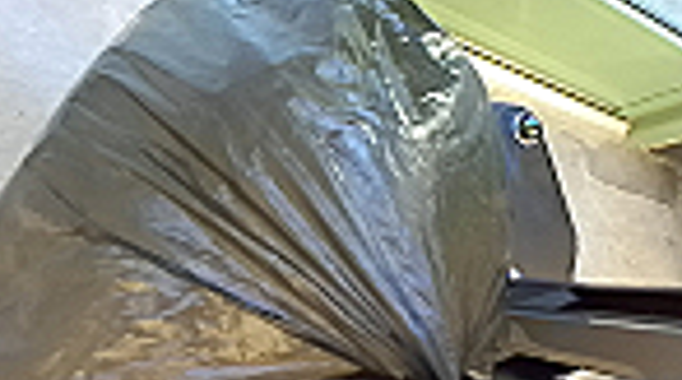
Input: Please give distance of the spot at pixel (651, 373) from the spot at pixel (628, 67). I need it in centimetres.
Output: 124.9 centimeters
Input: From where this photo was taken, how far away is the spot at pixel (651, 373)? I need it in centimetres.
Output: 16.1 centimeters
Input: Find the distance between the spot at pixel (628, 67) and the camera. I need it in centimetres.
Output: 113.2 centimeters
